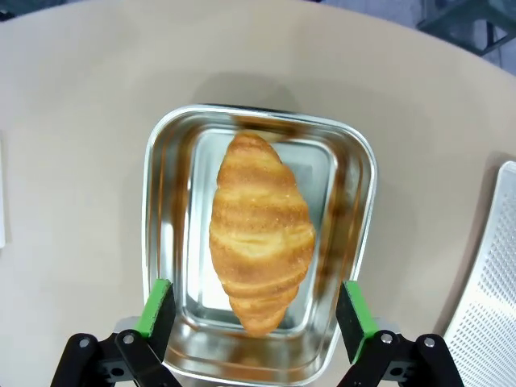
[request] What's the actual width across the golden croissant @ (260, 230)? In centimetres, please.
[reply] 6.8 cm
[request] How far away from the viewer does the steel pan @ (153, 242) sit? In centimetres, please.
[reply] 17.3 cm
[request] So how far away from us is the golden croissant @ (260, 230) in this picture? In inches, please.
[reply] 6.6 in
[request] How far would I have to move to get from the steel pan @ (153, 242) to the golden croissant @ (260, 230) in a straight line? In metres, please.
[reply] 0.068 m
